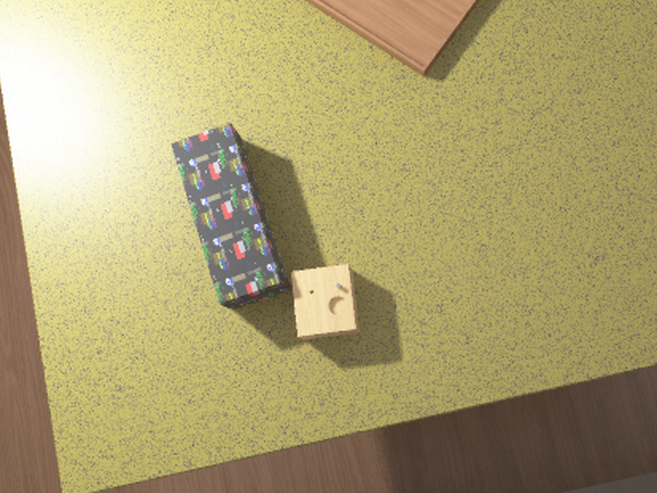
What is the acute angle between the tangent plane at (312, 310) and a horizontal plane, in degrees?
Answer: 0
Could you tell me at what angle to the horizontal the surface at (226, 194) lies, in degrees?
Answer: 0
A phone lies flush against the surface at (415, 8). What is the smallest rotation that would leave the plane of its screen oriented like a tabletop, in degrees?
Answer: 0
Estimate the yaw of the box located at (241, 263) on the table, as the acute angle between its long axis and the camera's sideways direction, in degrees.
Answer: 72
